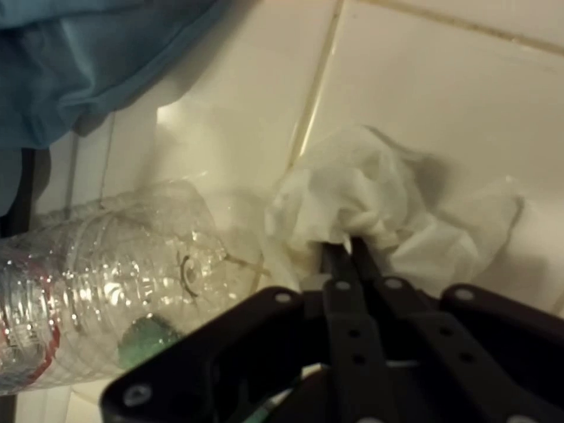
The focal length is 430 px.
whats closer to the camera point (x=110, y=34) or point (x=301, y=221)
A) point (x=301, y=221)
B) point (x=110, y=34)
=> B
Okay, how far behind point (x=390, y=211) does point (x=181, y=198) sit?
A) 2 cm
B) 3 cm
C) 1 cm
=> B
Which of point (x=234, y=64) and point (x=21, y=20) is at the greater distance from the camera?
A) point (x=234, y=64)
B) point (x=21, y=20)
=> A
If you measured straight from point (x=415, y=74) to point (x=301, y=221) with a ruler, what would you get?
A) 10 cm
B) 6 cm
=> B
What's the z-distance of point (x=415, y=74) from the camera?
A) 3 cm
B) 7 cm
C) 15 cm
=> C
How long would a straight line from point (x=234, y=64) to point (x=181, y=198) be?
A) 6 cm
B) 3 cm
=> A
